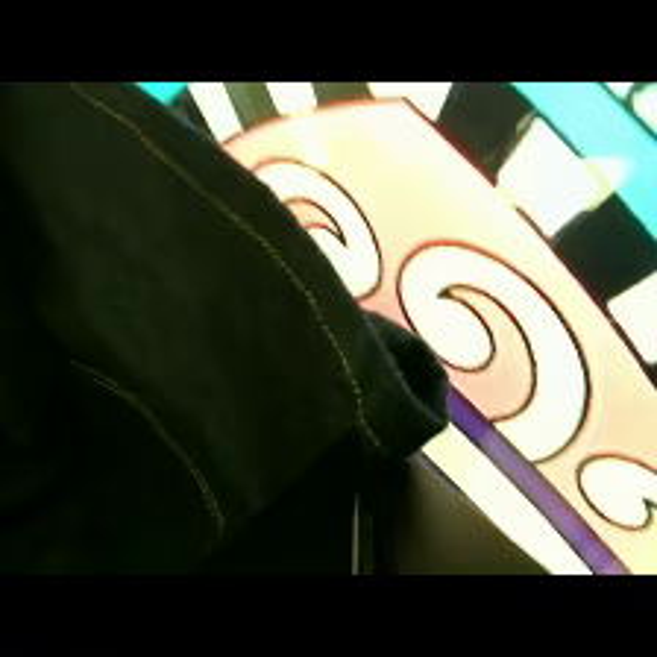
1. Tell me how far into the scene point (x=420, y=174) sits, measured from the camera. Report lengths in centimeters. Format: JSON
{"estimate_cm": 15.0}
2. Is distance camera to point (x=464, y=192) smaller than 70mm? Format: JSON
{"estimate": false}
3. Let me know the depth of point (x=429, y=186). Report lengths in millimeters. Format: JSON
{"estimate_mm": 150}
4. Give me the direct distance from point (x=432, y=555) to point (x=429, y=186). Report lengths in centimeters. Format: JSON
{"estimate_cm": 8.4}
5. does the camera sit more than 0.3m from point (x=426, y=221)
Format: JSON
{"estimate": false}
